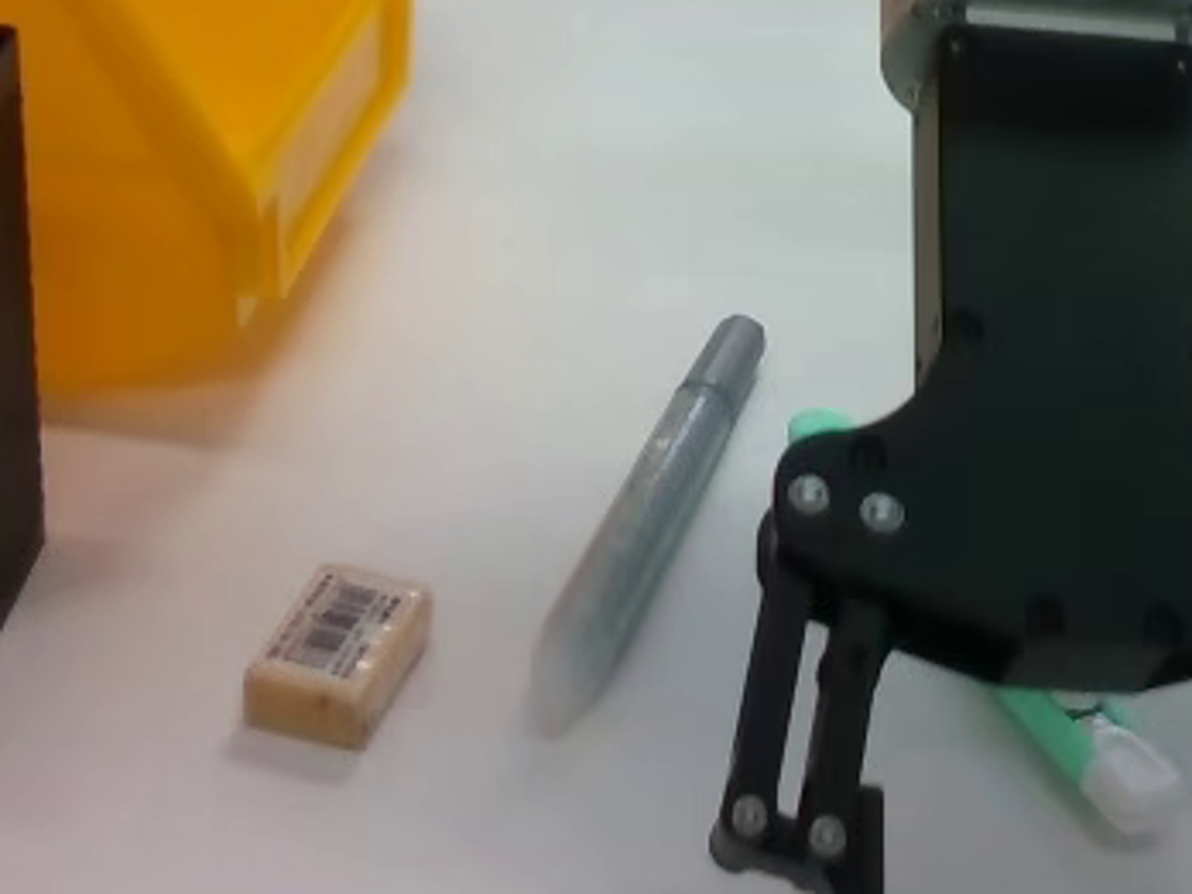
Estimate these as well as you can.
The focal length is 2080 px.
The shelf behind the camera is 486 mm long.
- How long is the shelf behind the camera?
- The shelf behind the camera is 486 mm long.
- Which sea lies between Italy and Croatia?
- The Adriatic Sea lies between Italy and Croatia.
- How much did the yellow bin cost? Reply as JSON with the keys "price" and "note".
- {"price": null, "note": "The photo can't show what it cost."}
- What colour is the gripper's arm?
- Mostly black.
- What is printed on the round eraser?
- It's rectangular, with a barcode label.
